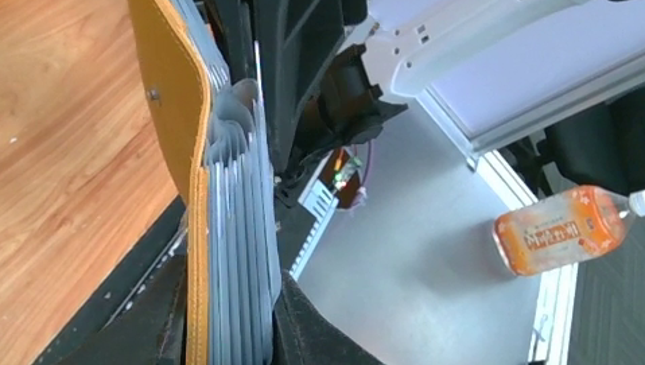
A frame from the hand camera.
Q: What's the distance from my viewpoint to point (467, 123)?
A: about 97.0 cm
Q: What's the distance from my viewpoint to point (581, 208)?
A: about 82.3 cm
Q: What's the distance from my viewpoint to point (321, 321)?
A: about 10.4 cm
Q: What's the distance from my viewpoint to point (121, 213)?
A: about 50.8 cm
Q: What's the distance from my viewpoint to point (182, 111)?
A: about 14.6 cm
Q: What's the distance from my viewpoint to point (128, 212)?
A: about 51.3 cm
